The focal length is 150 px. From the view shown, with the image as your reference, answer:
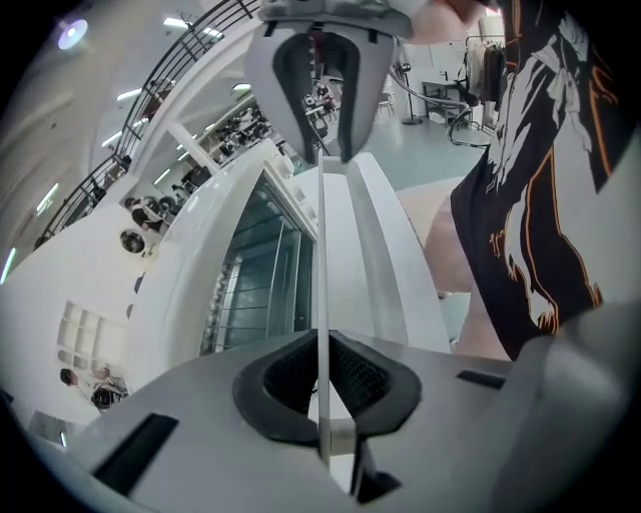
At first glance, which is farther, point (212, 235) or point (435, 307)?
point (435, 307)

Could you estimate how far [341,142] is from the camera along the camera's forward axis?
8.0 centimetres

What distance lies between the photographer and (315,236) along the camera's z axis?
37.9cm

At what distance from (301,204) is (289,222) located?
4.7 centimetres

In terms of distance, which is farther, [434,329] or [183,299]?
[434,329]

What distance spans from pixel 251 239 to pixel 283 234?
0.093 meters

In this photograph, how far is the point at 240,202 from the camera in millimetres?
160

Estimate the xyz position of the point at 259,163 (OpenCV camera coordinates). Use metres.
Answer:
(-0.092, -0.141, 0.199)

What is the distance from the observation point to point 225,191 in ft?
0.475

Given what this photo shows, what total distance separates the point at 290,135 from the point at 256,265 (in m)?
0.335

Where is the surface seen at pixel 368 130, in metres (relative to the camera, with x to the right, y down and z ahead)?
(0.030, -0.079, 0.076)

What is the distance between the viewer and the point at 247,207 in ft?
0.921

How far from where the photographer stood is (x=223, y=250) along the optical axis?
0.422 ft

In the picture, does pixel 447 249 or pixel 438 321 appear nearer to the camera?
pixel 438 321

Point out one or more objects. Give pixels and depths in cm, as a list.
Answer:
- rack (244, 272): 36.5 cm

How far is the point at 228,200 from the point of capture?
0.142m

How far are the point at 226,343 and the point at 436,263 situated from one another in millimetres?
597

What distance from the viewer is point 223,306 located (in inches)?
13.00
